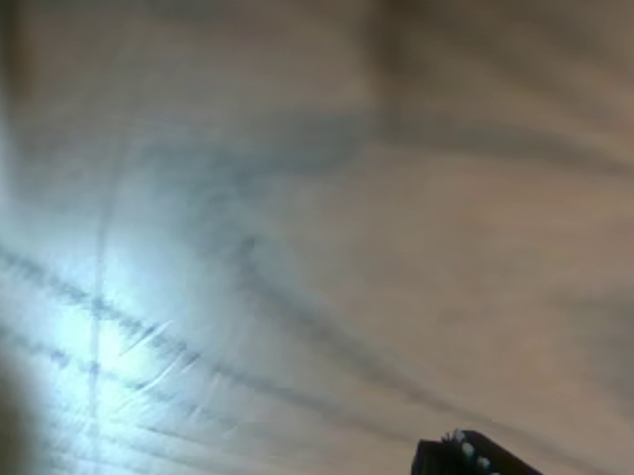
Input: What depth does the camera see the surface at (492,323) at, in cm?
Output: 18 cm from the camera.
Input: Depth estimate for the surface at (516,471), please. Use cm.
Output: Depth: 9 cm.
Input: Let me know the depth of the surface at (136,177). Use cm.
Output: The camera is 14 cm from the surface at (136,177).
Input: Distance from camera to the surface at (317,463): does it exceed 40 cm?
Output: no
